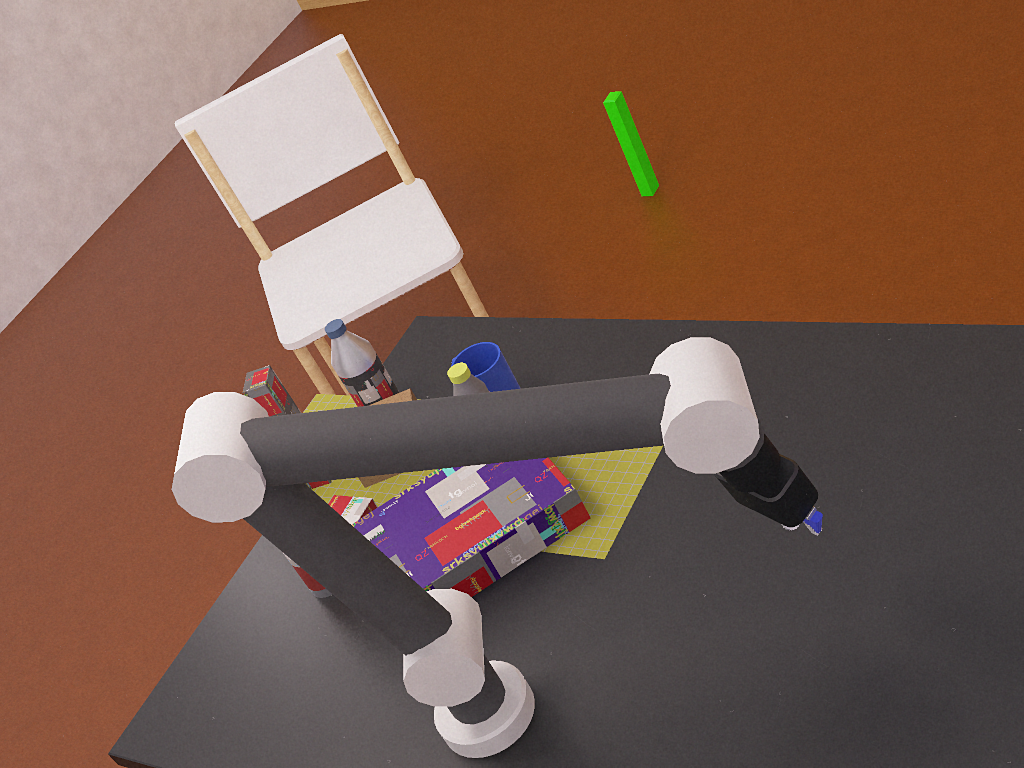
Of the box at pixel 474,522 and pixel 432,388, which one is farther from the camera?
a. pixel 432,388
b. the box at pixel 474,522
a. pixel 432,388
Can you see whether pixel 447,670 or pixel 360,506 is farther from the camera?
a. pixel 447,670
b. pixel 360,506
b. pixel 360,506
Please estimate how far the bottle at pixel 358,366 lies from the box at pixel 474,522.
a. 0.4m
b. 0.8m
a. 0.4m
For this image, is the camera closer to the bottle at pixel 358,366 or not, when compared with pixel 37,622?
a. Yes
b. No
a. Yes
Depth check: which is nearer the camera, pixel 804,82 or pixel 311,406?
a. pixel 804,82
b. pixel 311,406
b. pixel 311,406
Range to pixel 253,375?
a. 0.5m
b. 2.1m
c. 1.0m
b. 2.1m
